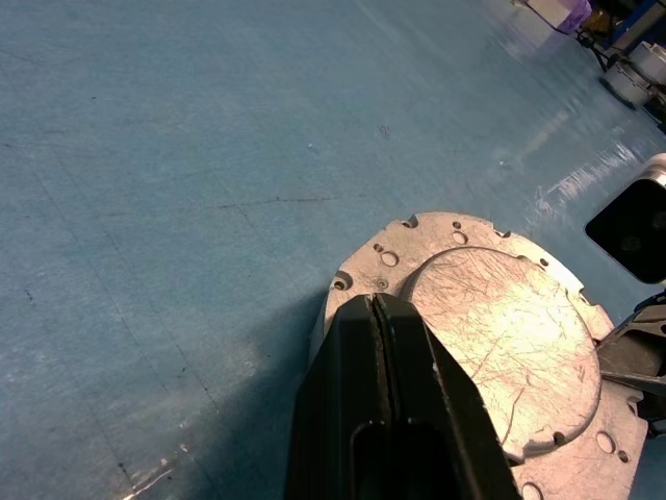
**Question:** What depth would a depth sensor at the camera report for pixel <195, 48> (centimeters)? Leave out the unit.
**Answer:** 20.3

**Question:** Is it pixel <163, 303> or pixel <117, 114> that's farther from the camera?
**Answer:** pixel <117, 114>

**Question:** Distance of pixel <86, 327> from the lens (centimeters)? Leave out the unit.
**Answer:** 11.0

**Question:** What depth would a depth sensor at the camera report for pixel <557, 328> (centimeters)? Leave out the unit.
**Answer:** 11.6

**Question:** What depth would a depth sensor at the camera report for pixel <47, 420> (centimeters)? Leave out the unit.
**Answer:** 9.5

